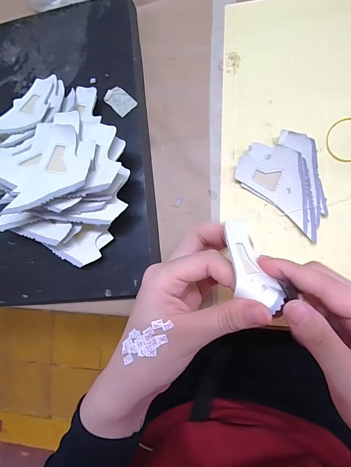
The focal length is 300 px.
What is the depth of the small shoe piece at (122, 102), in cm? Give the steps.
Opposite edges: (108, 89), (131, 111)
Physical span ≈ 3.1 cm
Span in the image = √((131 − 108)² + (111 − 89)²) = 32 px
Distance = focal length × physical span ÷ span in the image = 300 × 3.1 ÷ 32 = 29.1 cm
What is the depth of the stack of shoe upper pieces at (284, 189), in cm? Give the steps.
Opposite edges: (247, 150), (328, 214)
Physical span ≈ 9.3 cm
Span in the image = √((328 − 247)² + (214 − 150)²) = 103 px
Distance = focal length × physical span ÷ span in the image = 300 × 9.3 ÷ 103 = 27.1 cm
